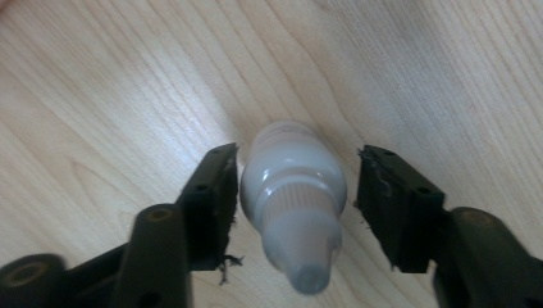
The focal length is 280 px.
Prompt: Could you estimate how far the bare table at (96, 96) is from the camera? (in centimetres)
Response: about 12.0 centimeters

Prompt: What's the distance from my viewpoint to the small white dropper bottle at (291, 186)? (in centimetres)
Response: about 6.9 centimeters

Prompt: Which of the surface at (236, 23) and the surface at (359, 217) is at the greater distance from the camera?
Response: the surface at (359, 217)

